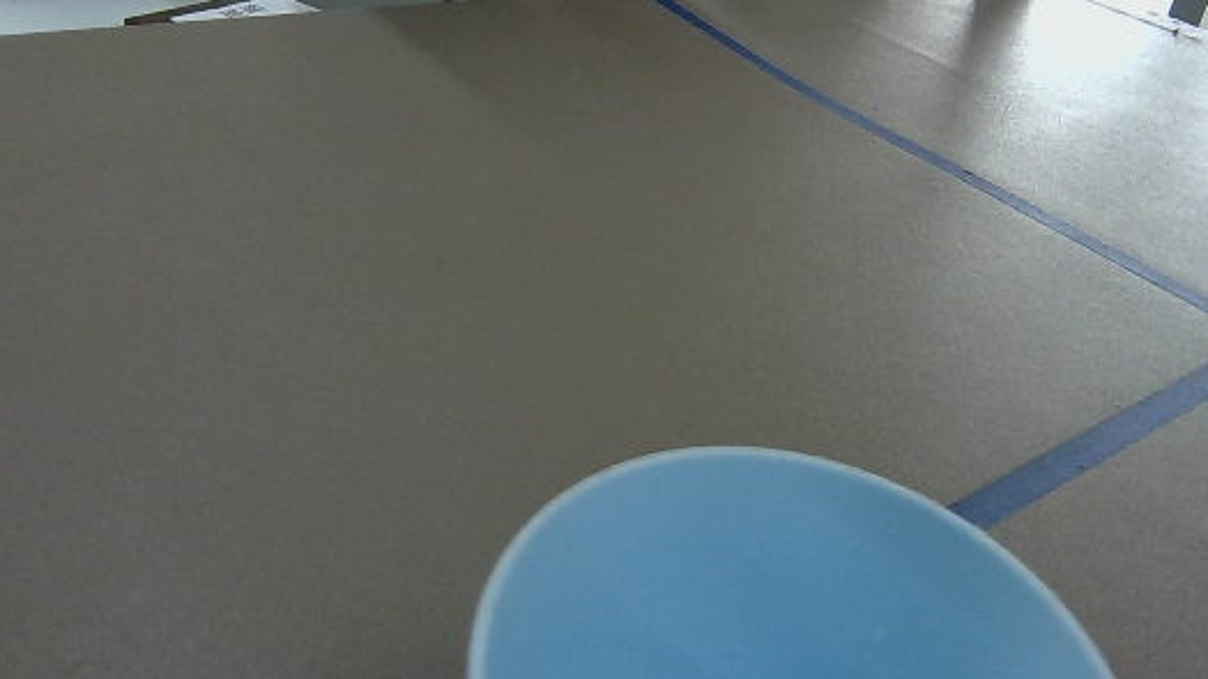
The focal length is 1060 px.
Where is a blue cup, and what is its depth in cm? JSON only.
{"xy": [744, 611], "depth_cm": 16.3}
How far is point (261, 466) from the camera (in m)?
0.257
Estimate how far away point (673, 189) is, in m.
0.423
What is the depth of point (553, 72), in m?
0.515
